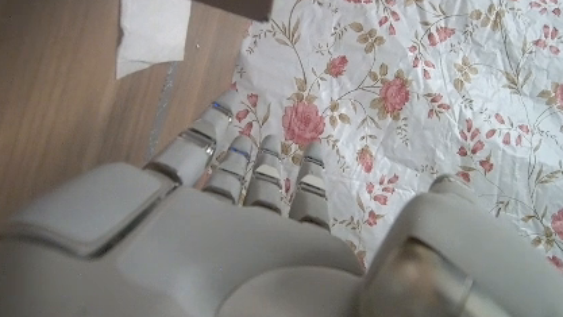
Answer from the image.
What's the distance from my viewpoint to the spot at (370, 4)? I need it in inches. around 21.2 inches
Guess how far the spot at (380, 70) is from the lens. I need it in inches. around 21.4 inches
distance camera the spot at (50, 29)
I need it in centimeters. around 13.0 centimeters
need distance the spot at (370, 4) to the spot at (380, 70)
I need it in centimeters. around 11.6 centimeters
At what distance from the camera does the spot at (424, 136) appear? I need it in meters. around 0.549 meters
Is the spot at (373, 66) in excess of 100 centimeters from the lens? no
